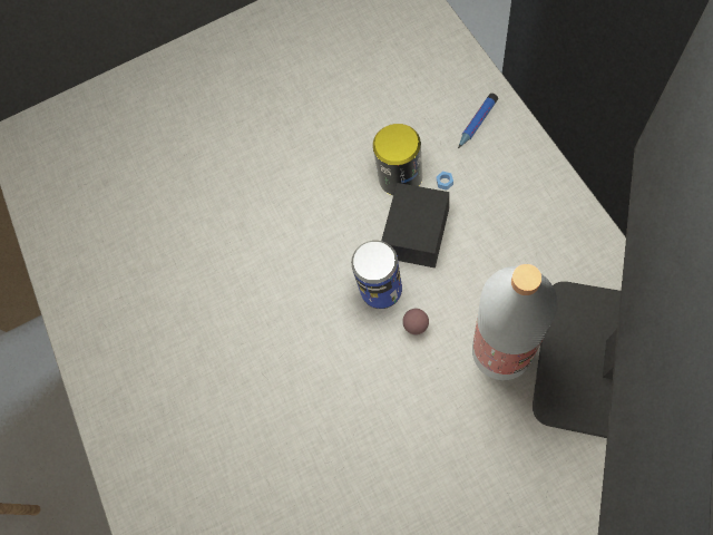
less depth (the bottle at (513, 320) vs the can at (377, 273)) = the bottle
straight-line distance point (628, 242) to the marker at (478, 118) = 36.2 centimetres
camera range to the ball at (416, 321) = 96.6 centimetres
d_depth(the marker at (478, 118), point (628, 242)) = 24.4 centimetres
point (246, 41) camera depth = 124.9 centimetres
